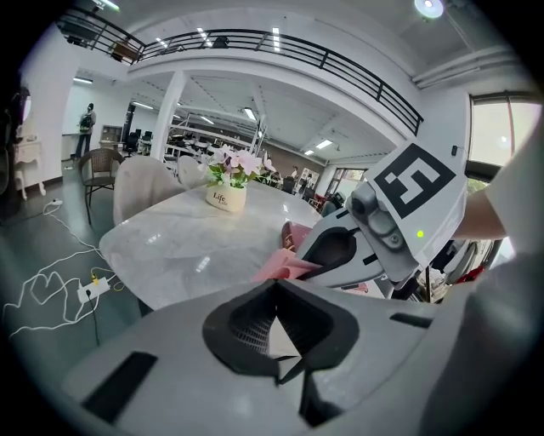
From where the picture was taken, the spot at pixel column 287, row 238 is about 1.0 feet away.
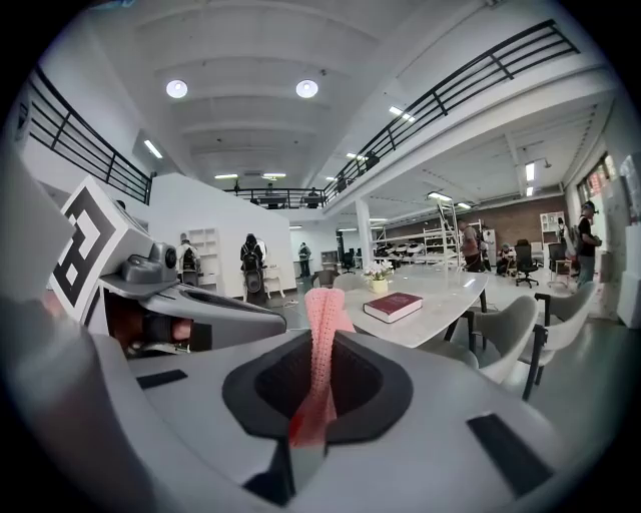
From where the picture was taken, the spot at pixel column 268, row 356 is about 0.2 feet away.
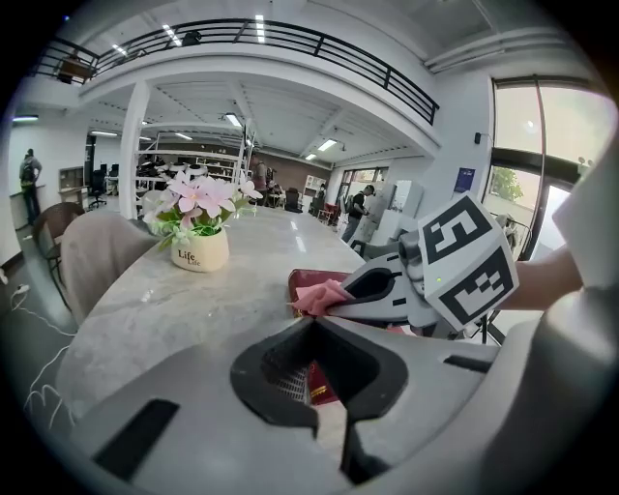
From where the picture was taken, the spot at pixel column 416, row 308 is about 0.3 feet away.
